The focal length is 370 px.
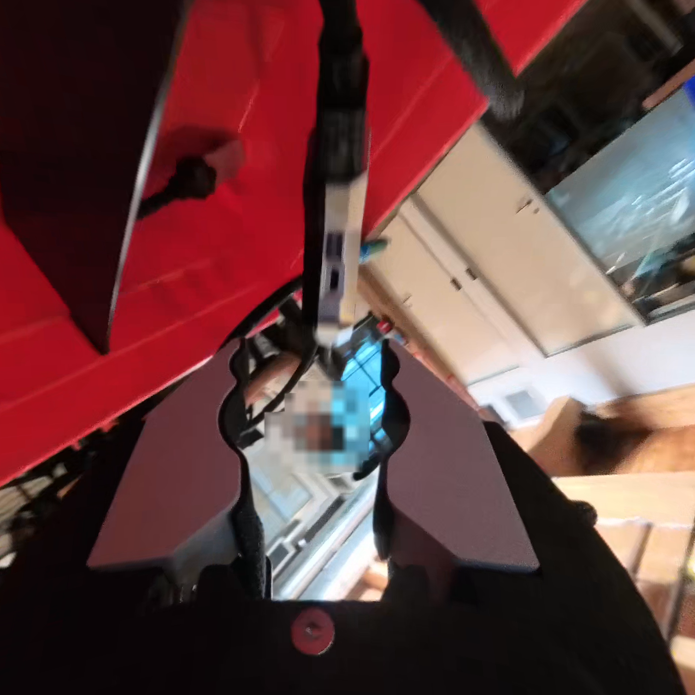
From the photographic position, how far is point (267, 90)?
214 millimetres

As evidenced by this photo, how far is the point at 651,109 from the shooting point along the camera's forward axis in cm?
287.4

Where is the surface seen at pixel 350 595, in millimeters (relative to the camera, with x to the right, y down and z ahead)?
(16, 3211, 4577)

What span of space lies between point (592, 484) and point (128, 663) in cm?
393.9

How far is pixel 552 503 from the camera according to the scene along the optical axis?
7.4 cm

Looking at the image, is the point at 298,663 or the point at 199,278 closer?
the point at 298,663

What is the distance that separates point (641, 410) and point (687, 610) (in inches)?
78.70

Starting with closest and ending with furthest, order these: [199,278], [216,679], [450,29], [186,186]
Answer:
1. [216,679]
2. [450,29]
3. [186,186]
4. [199,278]

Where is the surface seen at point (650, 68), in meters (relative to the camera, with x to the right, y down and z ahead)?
(2.053, -1.889, 2.902)

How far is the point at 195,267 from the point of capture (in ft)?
0.73

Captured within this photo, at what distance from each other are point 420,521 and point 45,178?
0.16 metres

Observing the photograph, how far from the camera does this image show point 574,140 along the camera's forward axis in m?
3.34

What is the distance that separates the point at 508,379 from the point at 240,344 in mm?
5163

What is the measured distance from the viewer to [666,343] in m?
3.58

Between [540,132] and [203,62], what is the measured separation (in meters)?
4.04

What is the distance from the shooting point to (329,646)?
4.7cm

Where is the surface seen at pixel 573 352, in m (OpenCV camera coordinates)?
(2.344, 0.085, 4.154)

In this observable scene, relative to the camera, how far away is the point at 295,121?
0.707ft

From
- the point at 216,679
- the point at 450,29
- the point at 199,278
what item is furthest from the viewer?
the point at 199,278

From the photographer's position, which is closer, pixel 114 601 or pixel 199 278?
pixel 114 601

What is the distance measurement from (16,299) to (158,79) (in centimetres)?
13.4

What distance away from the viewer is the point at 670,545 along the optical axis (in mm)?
2802

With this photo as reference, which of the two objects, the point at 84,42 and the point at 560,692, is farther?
the point at 84,42
